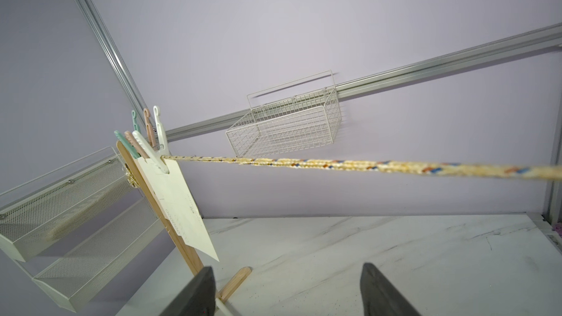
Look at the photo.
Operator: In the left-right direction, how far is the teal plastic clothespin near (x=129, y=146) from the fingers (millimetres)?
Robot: Roughly 273mm to the left for the teal plastic clothespin near (x=129, y=146).
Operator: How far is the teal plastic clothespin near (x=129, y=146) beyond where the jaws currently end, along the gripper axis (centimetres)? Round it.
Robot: About 27cm along the axis.
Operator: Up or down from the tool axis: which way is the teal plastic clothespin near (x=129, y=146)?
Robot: For pointing at the teal plastic clothespin near (x=129, y=146), the required vertical shift in gripper coordinates is down.
